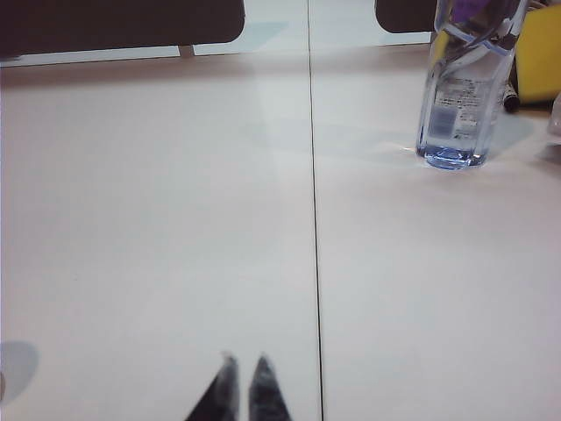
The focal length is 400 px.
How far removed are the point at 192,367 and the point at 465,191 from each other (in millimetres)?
246

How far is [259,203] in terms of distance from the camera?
333mm

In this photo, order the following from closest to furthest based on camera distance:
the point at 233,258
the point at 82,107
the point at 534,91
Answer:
the point at 233,258 < the point at 534,91 < the point at 82,107

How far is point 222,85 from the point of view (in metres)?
0.548

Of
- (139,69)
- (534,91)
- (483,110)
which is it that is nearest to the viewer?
(483,110)

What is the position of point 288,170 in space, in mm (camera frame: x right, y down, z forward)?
(3, -36, 369)

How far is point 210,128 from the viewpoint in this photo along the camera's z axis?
44.8 centimetres

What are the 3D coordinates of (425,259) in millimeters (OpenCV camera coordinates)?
(94, 34, 270)

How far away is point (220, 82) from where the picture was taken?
1.839ft

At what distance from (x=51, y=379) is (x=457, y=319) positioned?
0.229 metres

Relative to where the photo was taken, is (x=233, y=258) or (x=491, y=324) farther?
(x=233, y=258)

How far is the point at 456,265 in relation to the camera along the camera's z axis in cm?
26.4

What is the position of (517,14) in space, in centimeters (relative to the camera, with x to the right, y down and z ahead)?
(15.8, -13.2, 27.1)

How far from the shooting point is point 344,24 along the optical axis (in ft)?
2.481

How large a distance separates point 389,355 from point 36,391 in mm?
190

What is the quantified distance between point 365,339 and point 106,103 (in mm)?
462

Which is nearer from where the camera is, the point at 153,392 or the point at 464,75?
the point at 153,392

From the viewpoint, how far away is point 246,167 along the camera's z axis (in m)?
0.378

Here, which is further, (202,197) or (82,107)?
(82,107)

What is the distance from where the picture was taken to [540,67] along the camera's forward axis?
0.416 meters

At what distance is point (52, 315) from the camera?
9.98 inches

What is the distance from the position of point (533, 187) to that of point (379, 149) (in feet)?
0.434

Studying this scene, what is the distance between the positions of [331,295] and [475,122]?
0.190m
